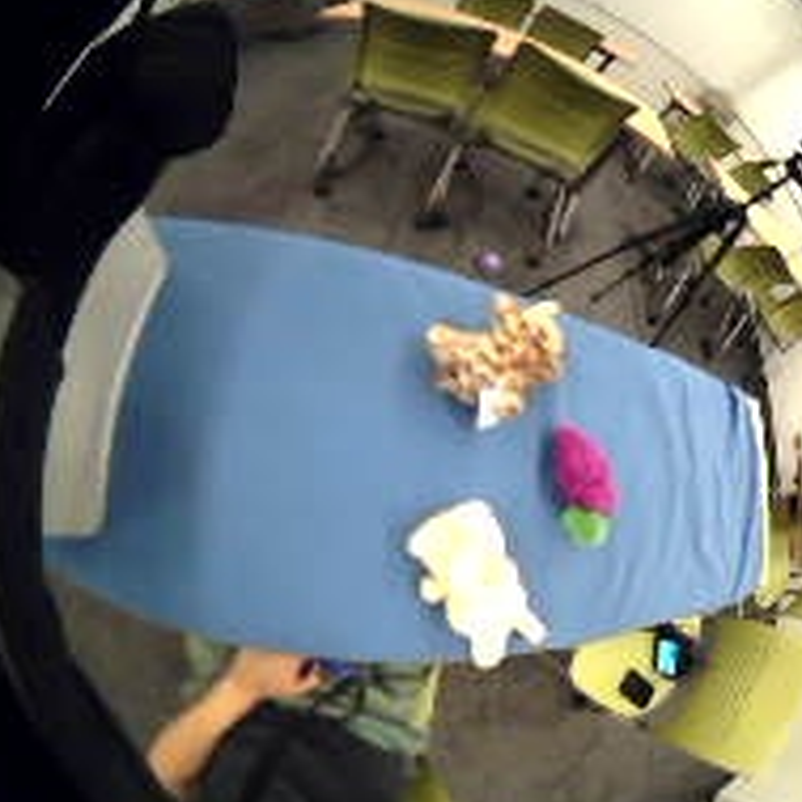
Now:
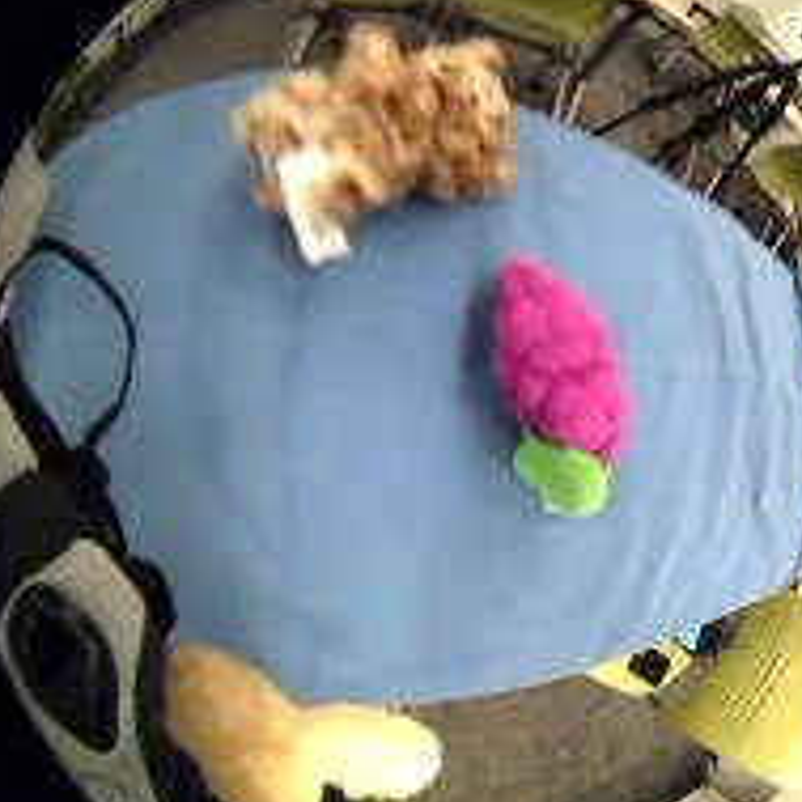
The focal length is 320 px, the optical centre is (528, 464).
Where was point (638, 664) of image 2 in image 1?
[628, 686]
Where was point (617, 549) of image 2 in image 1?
[610, 566]
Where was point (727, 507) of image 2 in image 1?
[674, 545]
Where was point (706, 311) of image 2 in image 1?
[659, 431]
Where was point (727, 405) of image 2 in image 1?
[672, 485]
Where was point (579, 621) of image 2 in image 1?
[591, 606]
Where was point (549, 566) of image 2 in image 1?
[576, 573]
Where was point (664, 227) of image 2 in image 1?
[635, 382]
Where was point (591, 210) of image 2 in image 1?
[596, 381]
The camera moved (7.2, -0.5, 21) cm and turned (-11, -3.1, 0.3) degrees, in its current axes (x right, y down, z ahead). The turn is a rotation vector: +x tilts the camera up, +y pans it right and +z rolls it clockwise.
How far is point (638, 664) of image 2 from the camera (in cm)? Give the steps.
Same point in image 1: (628, 686)
Lens distortion: too large to triangulate
Depth by eye ≈ 72.7 cm
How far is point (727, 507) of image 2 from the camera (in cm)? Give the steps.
Same point in image 1: (674, 545)
Lens distortion: too large to triangulate
Depth by eye ≈ 28.1 cm
